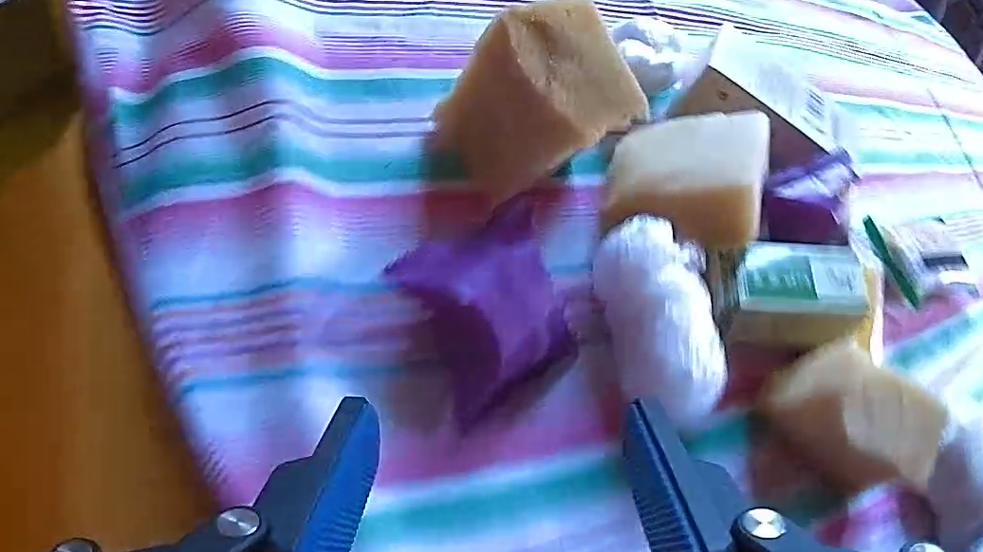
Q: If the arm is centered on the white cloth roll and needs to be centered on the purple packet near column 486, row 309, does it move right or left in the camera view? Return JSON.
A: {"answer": "left"}
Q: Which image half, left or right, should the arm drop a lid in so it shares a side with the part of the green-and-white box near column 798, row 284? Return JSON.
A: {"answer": "right"}
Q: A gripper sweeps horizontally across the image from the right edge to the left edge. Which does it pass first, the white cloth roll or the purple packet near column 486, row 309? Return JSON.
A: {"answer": "the white cloth roll"}
